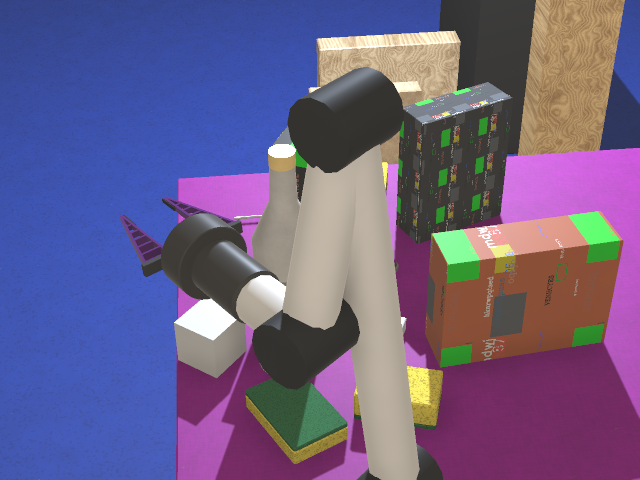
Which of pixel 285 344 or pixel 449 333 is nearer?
pixel 285 344

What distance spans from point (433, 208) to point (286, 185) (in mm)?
392

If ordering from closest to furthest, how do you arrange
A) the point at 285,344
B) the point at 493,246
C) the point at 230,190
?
the point at 285,344 → the point at 493,246 → the point at 230,190

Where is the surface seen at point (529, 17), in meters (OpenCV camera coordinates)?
(0.637, -0.677, 3.150)

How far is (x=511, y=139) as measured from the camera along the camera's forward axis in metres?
3.397

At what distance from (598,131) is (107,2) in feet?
7.698

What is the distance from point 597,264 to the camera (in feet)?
4.049

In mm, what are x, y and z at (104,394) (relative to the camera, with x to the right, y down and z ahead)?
(-527, 378, 2531)

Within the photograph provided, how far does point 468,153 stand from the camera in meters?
1.446

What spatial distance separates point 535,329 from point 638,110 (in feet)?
8.546

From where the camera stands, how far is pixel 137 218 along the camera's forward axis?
3149mm

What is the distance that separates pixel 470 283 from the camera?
1.209 meters

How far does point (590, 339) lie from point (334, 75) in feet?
7.347

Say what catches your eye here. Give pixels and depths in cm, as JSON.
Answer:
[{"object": "cube", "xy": [209, 338], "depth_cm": 123.5}]

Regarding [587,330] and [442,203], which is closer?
[587,330]

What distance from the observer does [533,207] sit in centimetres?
156.4

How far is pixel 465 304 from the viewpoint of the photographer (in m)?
1.226

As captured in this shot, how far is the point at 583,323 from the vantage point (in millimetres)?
1287
